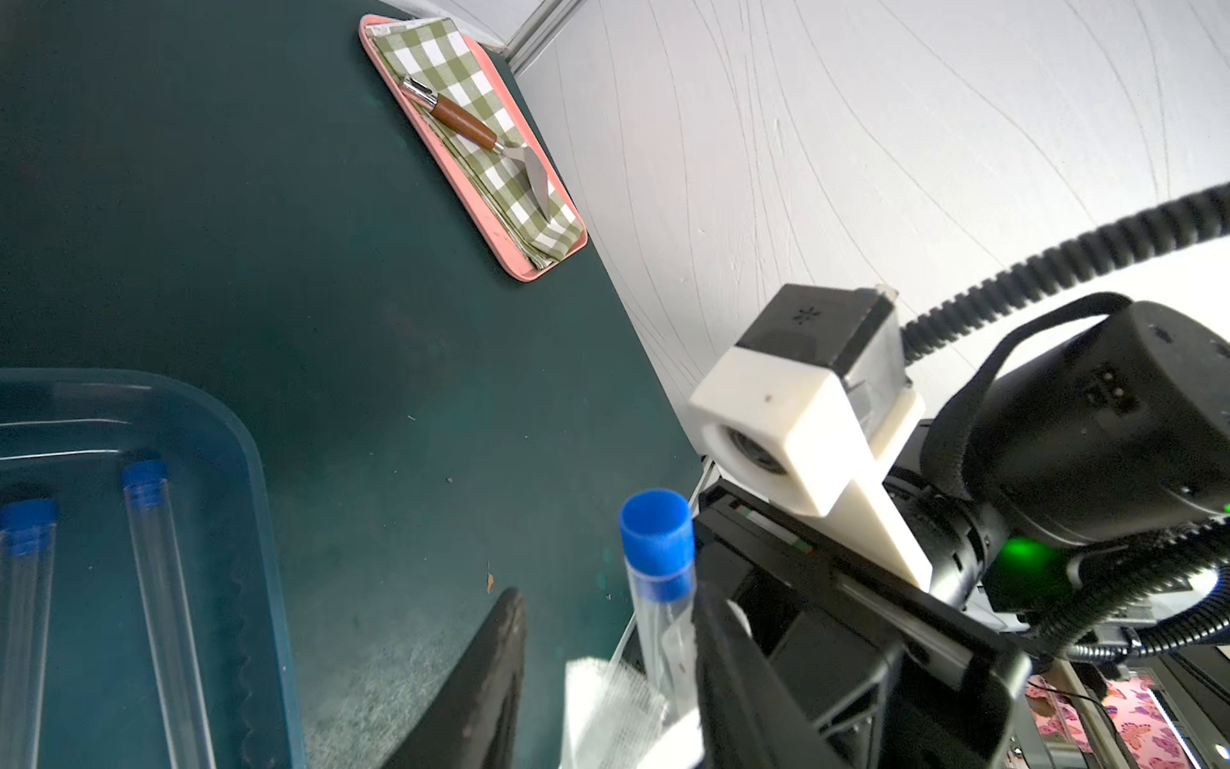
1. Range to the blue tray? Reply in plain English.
Looks like 19.1 centimetres.
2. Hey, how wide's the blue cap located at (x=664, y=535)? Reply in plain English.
It's about 1.5 centimetres across.
